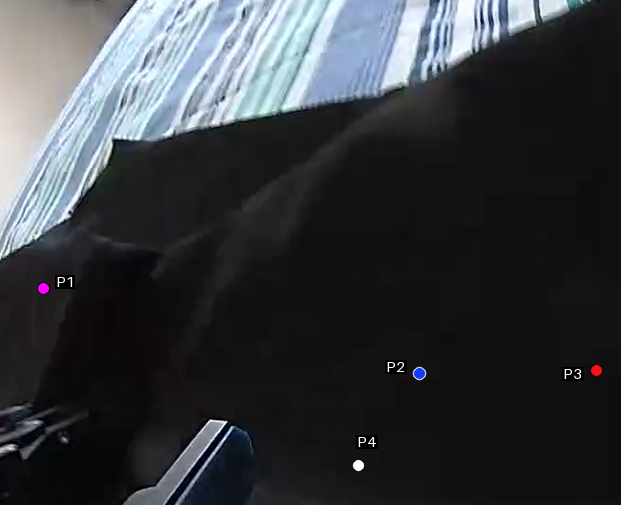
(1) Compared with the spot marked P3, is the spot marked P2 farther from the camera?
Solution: yes
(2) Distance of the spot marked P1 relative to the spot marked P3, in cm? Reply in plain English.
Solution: My estimate is 31.9cm.
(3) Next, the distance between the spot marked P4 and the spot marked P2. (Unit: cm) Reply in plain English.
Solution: About 2.9cm, straight-line.
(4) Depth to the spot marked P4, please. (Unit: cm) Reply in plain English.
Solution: That's 14.3cm.
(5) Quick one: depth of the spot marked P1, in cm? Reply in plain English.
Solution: It's roughly 33.6cm from the lens.
